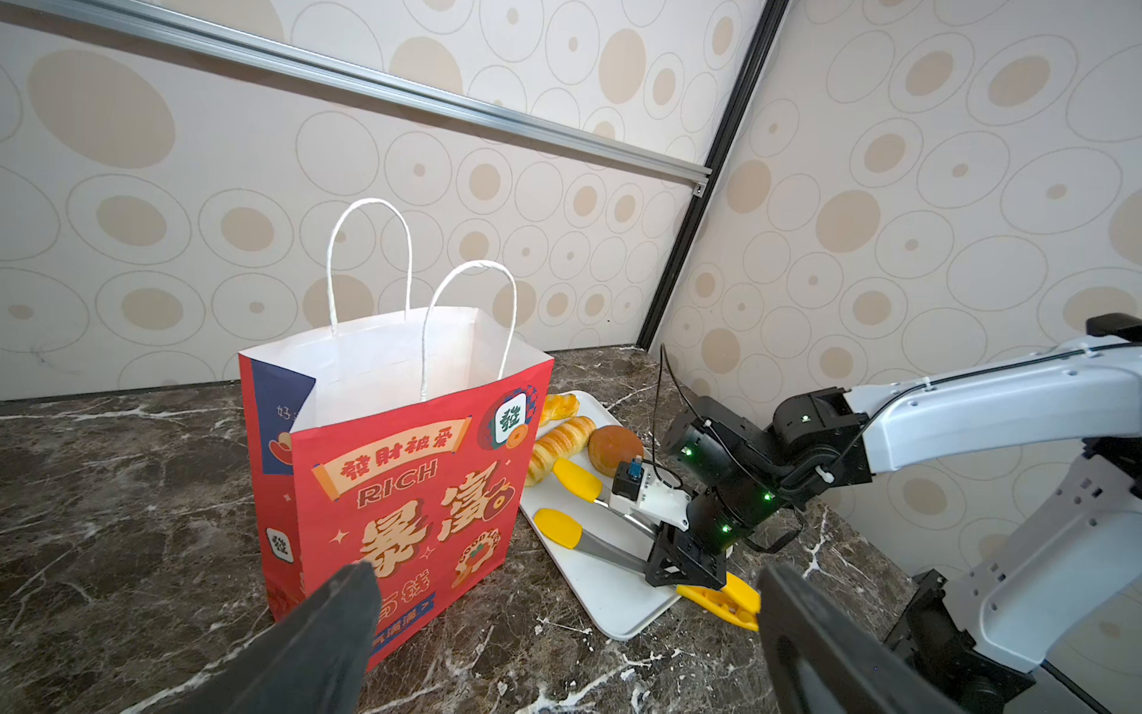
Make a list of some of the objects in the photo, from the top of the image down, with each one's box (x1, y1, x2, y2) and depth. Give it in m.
1. red paper bag: [240, 199, 553, 669], 0.271 m
2. white tray: [521, 390, 680, 641], 0.480 m
3. striped bread roll: [525, 416, 596, 486], 0.653 m

